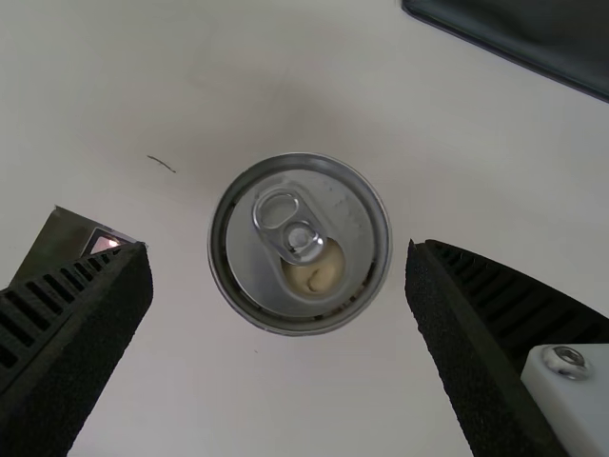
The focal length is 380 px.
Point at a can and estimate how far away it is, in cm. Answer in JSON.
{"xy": [299, 238], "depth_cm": 24.8}
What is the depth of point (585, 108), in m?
0.30
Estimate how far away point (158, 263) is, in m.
0.25
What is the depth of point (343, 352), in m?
0.25
